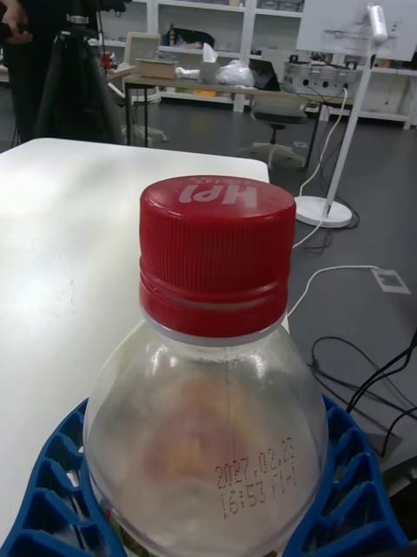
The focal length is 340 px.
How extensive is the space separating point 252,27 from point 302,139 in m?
1.719

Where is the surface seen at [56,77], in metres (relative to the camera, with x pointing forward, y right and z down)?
(1.210, -0.541, -0.723)

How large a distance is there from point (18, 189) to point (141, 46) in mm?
2924

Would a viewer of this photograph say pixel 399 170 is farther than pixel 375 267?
Yes

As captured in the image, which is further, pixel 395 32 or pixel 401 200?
pixel 401 200

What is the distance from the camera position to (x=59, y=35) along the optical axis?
1.144m

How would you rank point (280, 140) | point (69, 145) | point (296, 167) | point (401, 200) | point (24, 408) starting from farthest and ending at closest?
point (280, 140) > point (296, 167) > point (401, 200) > point (69, 145) > point (24, 408)

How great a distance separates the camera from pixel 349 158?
12.524 feet

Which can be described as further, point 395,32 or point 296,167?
point 296,167

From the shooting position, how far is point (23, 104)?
70.29 inches

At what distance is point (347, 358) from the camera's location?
53.20 inches

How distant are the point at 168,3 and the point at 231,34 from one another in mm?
920

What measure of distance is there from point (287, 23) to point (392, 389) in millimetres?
5027

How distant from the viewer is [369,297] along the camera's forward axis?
5.560 ft

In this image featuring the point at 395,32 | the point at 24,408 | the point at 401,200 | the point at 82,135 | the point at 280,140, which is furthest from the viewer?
the point at 280,140

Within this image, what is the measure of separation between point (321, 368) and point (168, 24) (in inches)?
207.42

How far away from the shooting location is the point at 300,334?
144.8cm

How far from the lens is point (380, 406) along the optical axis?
3.908 feet

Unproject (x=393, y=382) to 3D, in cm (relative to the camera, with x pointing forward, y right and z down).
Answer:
(128.5, 70.8, 38.6)

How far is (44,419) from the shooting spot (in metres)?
0.254

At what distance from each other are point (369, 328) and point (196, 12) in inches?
197.31

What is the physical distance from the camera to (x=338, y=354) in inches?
53.76

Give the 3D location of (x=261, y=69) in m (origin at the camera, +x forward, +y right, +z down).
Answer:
(2.534, 0.409, -1.578)
